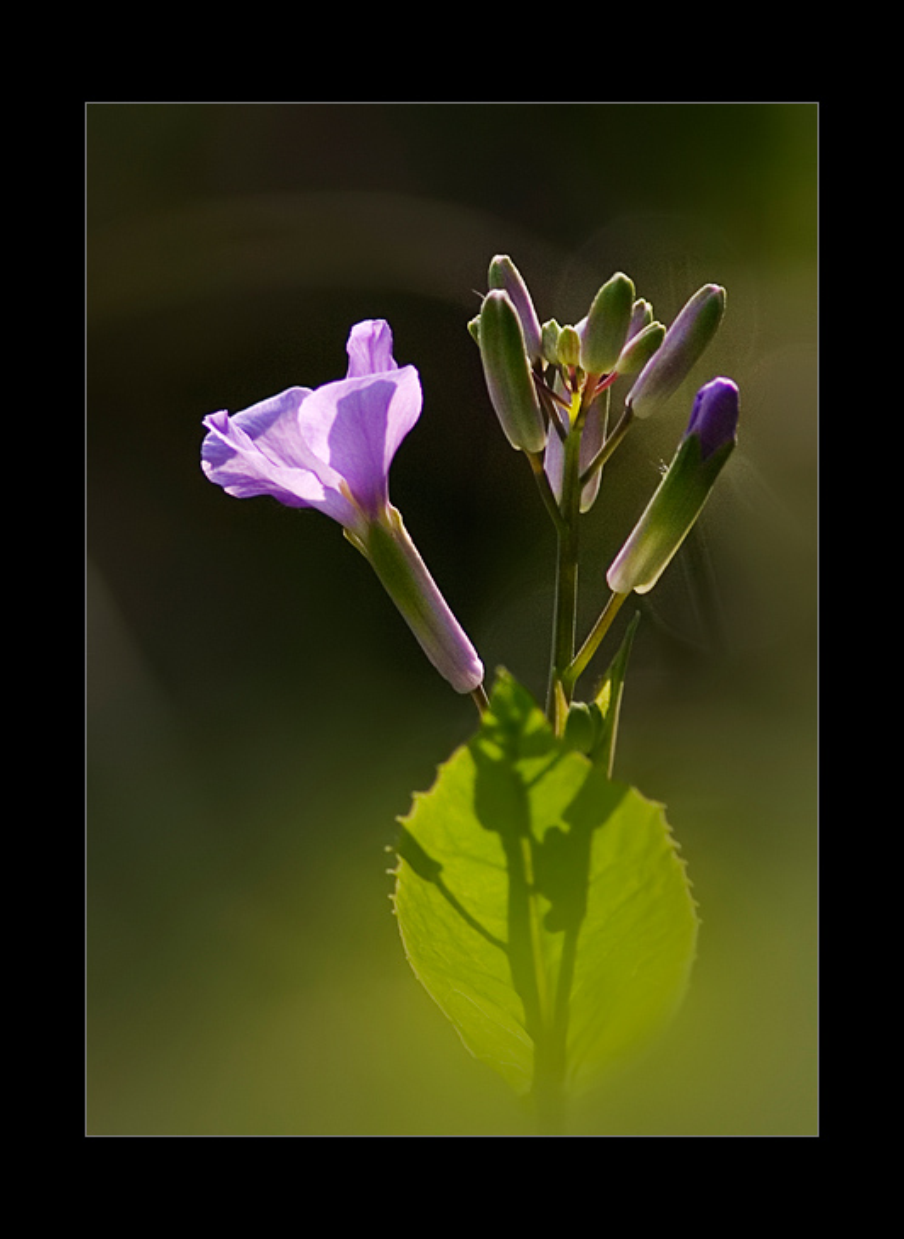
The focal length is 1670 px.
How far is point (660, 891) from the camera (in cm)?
11.5
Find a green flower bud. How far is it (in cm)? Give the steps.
Location: (680, 490)
Opposite edges: (627, 592), (733, 383)
Apparent span = √((733 - 627)² + (592 - 383)²) = 234 px
Real span ≈ 1.9 cm
Distance = focal length × real span / apparent span = 1670 × 1.9 / 234 = 13.6 cm
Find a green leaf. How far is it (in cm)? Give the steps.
Location: (544, 903)
Opposite edges: (500, 675), (588, 1086)
Apparent span = √((588 - 500)² + (1086 - 675)²) = 420 px
Real span ≈ 2.9 cm
Distance = focal length × real span / apparent span = 1670 × 2.9 / 420 = 11.5 cm
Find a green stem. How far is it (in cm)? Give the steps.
Location: (568, 573)
Opposite edges: (558, 733), (575, 393)
Apparent span = √((575 - 558)² + (733 - 393)²) = 340 px
Real span ≈ 2.6 cm
Distance = focal length × real span / apparent span = 1670 × 2.6 / 340 = 12.8 cm
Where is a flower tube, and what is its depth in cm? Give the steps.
Location: (347, 476)
Opposite edges: (289, 388), (476, 687)
Apparent span = √((476 - 289)² + (687 - 388)²) = 353 px
Real span ≈ 2.9 cm
Distance = focal length × real span / apparent span = 1670 × 2.9 / 353 = 13.7 cm
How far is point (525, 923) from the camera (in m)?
0.115
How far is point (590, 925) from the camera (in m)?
0.114
